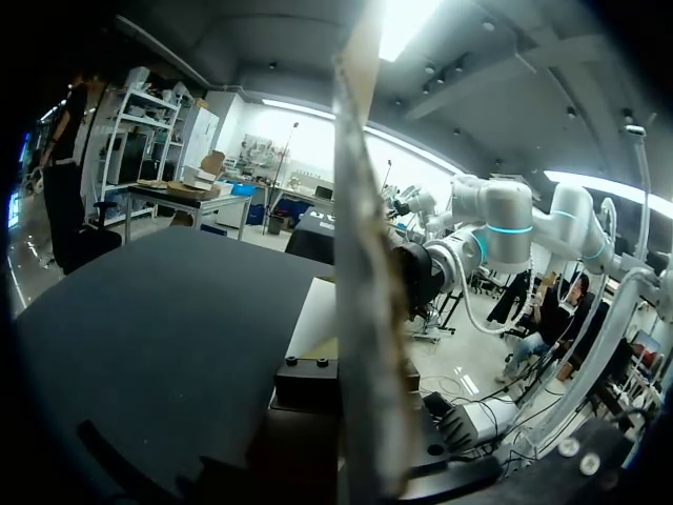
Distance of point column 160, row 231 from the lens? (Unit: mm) Approx. 505 millimeters.
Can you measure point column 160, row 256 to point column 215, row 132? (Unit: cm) Approx. 418.1 centimeters.
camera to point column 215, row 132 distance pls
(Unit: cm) Approx. 312.2 centimeters.
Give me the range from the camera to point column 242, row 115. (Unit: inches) Approx. 144.9 inches.
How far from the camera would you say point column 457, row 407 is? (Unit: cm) Approx. 78.4 centimeters.
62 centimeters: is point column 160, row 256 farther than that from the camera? No.
